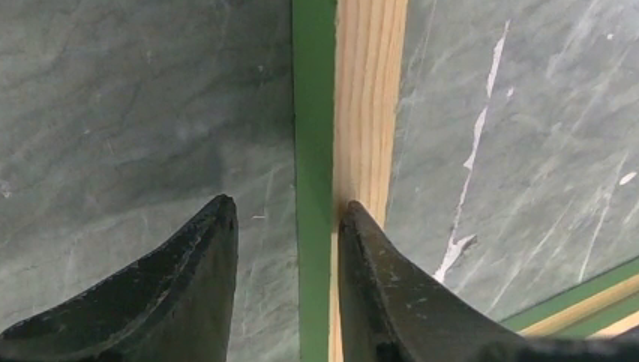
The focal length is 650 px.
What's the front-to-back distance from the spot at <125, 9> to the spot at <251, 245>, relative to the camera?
Behind the spot at <125, 9>, at a greater camera distance, sits the spot at <251, 245>, by 59 mm.
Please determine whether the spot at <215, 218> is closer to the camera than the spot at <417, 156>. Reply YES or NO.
YES.
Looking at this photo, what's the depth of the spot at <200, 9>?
In camera coordinates, the spot at <200, 9> has a depth of 124 mm.
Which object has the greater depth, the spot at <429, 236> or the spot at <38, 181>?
Seen from the camera, of the spot at <429, 236> and the spot at <38, 181> the further one is the spot at <429, 236>.
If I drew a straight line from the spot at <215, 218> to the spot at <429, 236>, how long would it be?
Measured point to point, the spot at <215, 218> and the spot at <429, 236> are 105 mm apart.
